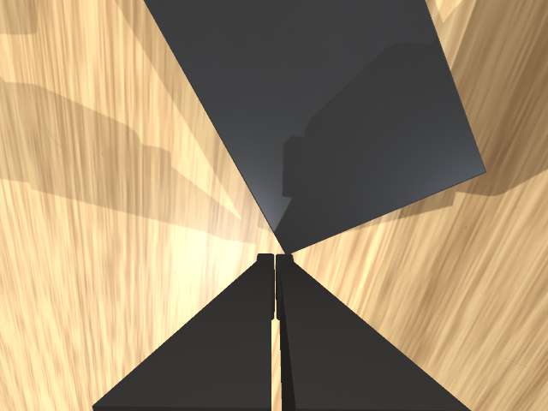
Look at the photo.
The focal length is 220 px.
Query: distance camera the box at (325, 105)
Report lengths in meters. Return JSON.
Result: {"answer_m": 0.083}
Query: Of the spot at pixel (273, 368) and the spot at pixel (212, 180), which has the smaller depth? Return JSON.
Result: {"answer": "spot at pixel (212, 180)"}
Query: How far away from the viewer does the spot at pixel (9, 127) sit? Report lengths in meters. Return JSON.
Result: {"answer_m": 0.131}
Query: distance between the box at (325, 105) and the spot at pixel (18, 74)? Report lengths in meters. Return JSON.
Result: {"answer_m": 0.172}
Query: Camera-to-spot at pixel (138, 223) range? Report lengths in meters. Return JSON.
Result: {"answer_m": 0.135}
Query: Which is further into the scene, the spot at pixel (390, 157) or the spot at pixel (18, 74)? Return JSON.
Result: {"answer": "spot at pixel (18, 74)"}
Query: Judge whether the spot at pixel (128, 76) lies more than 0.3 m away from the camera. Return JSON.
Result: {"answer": false}
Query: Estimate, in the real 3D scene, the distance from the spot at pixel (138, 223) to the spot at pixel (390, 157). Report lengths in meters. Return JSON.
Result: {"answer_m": 0.143}
